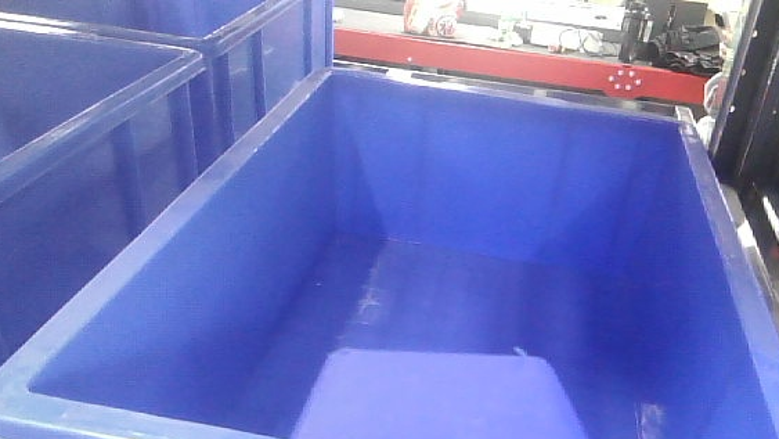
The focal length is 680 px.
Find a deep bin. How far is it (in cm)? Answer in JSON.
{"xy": [393, 215], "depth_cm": 72.0}
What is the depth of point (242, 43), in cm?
75.0
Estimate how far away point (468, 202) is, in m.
0.70
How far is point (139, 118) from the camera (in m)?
0.56
